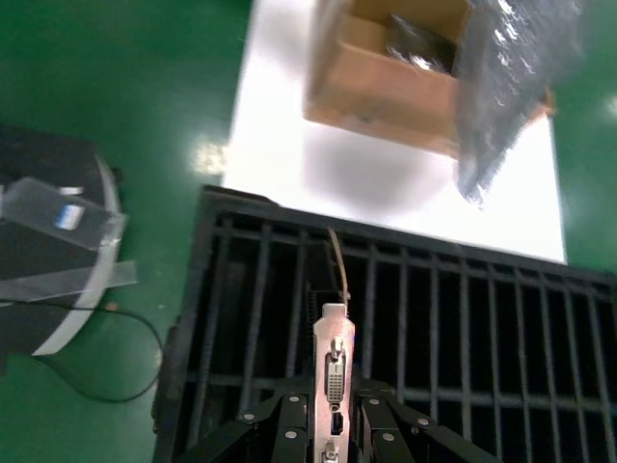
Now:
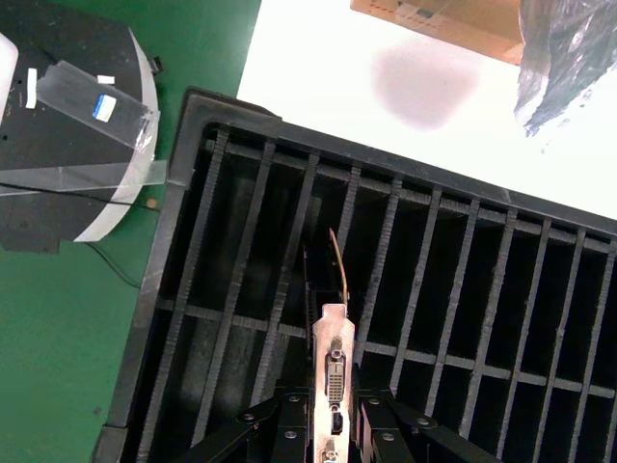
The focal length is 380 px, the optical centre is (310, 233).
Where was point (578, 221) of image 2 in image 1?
[512, 263]
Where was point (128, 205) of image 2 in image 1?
[90, 311]
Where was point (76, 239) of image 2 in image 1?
[35, 353]
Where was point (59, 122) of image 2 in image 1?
[20, 234]
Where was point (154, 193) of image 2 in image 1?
[116, 295]
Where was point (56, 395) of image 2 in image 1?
out of view
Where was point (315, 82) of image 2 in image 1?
[285, 177]
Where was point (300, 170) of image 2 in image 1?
[293, 245]
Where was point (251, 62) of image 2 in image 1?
[230, 165]
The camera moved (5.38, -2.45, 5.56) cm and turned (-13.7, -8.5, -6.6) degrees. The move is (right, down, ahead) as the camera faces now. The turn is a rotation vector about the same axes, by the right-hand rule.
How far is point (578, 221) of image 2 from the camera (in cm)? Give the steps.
In image 1: (512, 263)
Lens distortion: small
With the camera's turn undone = (512, 263) rotated by (13.7, 8.5, 6.6) degrees = (592, 199)
Disparity in y = 199 - 221 = -22 px
Pixels from centre = 199 - 233 = -34 px
Depth = (focal length * move down - pixels from centre * move ahead) / disparity = (380 * (-2.45) - (-34) * 5.56) / (-22) = (-931 - (-189.04)) / (-22) = -741.96 / (-22) = 33.7 cm
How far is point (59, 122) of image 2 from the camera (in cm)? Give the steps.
In image 1: (20, 234)
Lens distortion: small
With the camera's turn undone = (20, 234) rotated by (13.7, 8.5, 6.6) degrees = (99, 117)
Disparity in x = 99 - 59 = 40 px
Pixels from centre = 99 - 310 = -211 px
Depth = (focal length * move right - pixels from centre * move ahead) / disparity = (380 * 5.38 - (-211) * 5.56) / 40 = (2044.4 - (-1173.16)) / 40 = 3217.56 / 40 = 80.4 cm
